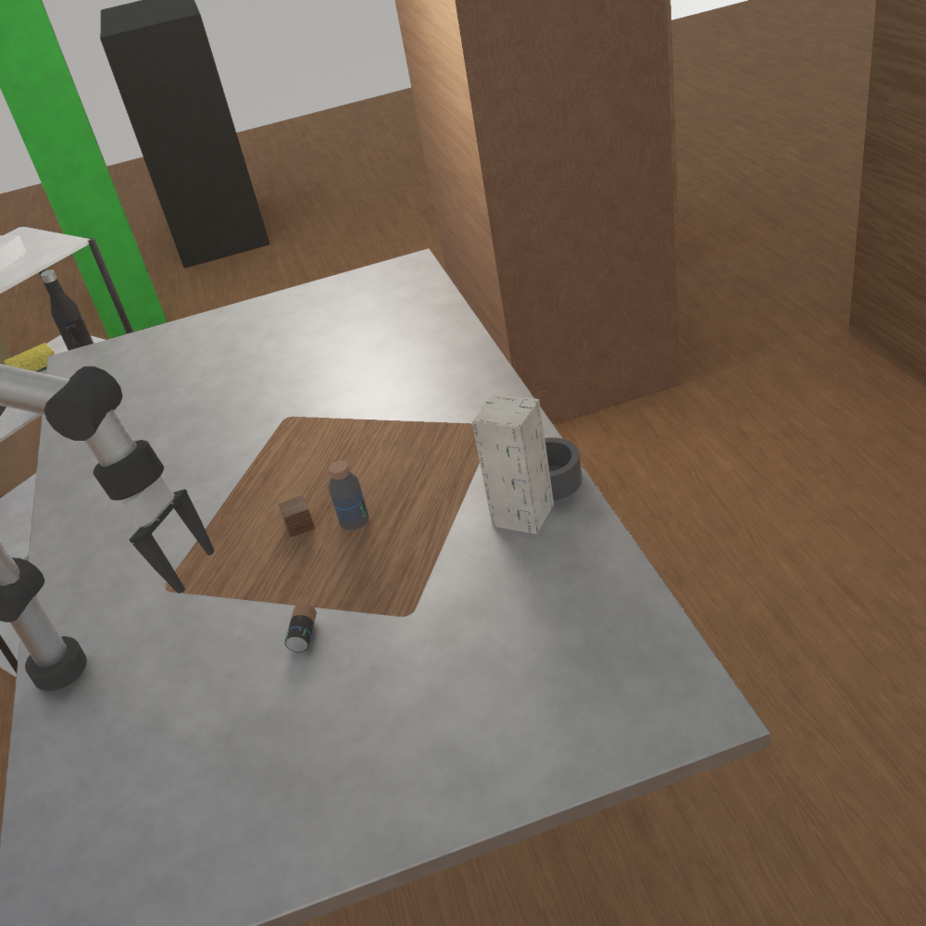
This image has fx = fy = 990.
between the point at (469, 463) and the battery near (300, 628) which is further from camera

the point at (469, 463)

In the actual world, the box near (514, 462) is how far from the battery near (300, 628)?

About 1.2 feet apart.

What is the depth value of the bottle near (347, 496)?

I'd say 4.9 feet.

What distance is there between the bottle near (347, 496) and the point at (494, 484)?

Roughly 0.8 feet in a straight line.

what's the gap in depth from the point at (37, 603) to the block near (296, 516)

0.7 feet.

